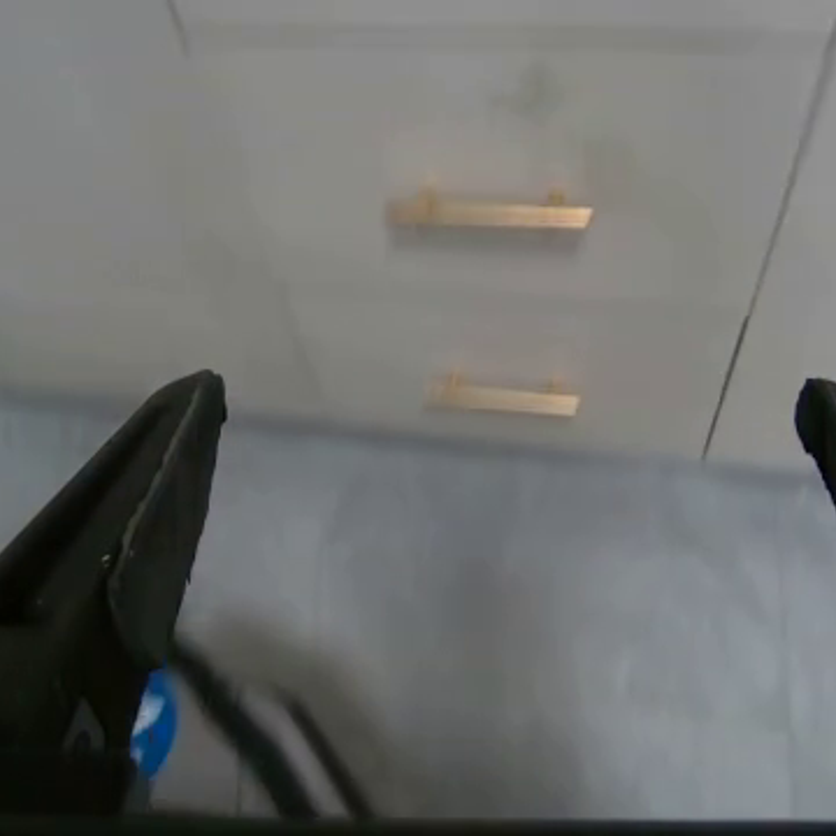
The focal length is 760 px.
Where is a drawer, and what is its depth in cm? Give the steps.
Position in the image: (632, 356)
Edges: (305, 349), (719, 385)
Size in the image = sqrt((719 - 305)**2 + (385 - 349)**2) = 416 px
Actual size ~ 40.4 cm
Distance from the camera = focal length * actual size / size in the image = 760 * 40.4 / 416 = 73.8 cm
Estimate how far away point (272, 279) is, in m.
0.681
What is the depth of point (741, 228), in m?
0.555
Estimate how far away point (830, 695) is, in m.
0.743
